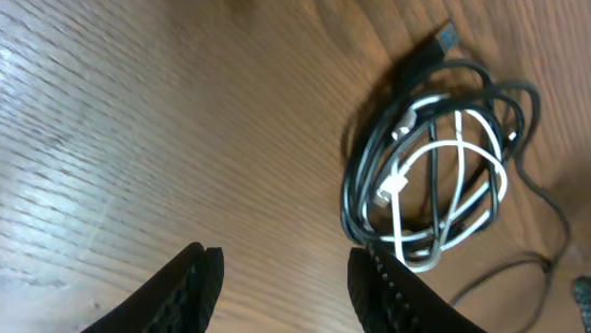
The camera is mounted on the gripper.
The fingertips would draw level with the coil at pixel (440, 173) after a forward move of 0.145 m.
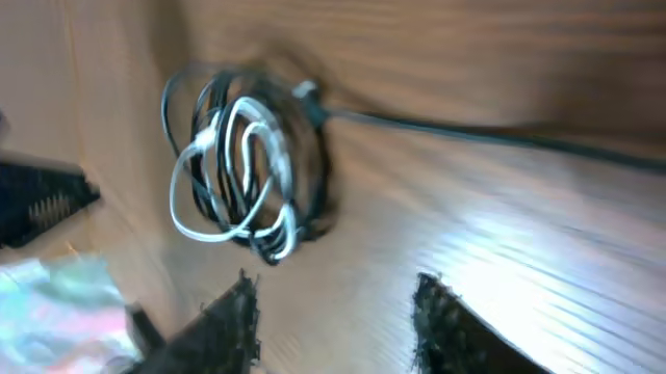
The fingertips would draw level with the coil at pixel (245, 171) after a forward move of 0.177 m.
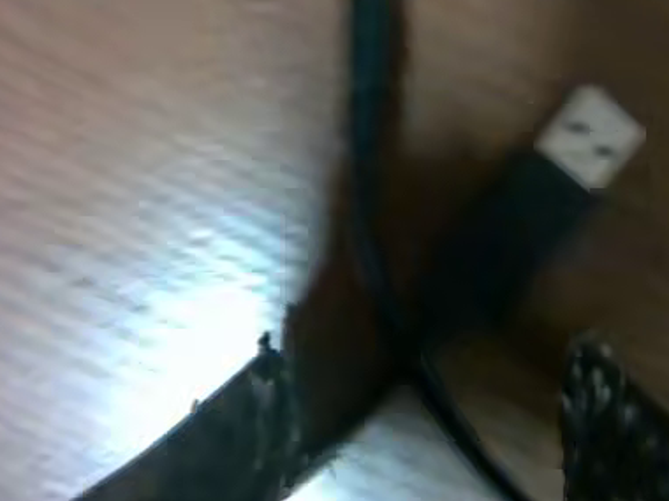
The fingertips would draw level with the USB plug at pixel (588, 143) after a forward move of 0.019 m.
